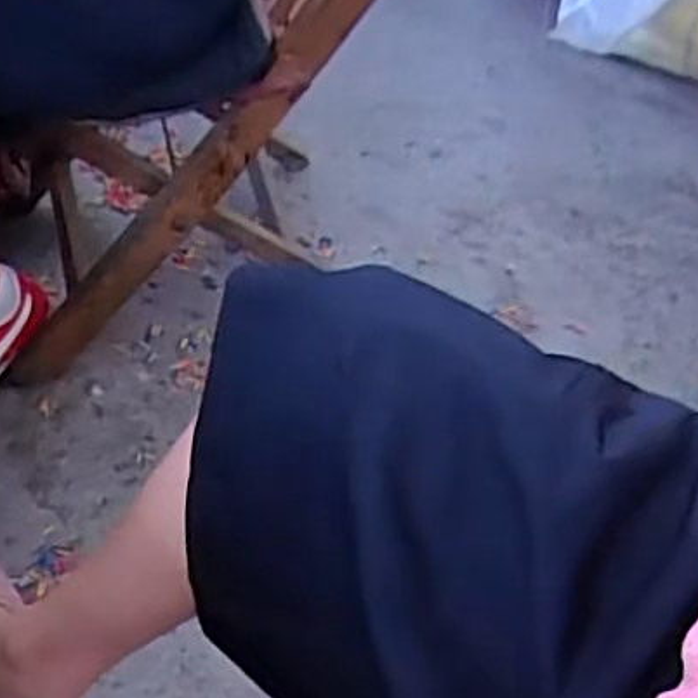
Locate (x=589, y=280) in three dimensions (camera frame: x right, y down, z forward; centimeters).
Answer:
(29.5, -8.1, 128.5)

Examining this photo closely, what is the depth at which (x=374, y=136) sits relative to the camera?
4.696 ft

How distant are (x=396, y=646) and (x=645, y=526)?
140 mm

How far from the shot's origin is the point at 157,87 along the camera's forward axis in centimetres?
91.3

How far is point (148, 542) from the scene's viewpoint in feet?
2.049

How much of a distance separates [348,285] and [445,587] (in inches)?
6.88

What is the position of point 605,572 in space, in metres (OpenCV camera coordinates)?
(0.118, 0.104, 0.467)

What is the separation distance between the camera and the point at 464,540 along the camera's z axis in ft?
1.599

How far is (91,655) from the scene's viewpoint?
0.658 meters

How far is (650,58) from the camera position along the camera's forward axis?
59.80 inches

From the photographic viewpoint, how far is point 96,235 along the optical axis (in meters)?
1.352

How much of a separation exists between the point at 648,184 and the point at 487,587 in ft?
3.344

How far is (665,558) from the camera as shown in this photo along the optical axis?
1.509 ft

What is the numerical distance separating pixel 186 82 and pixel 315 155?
0.483 m

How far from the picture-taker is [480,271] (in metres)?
1.291

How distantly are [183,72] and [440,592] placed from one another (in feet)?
1.949

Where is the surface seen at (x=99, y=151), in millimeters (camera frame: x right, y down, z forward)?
(-248, -193, 993)

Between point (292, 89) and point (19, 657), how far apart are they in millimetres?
573
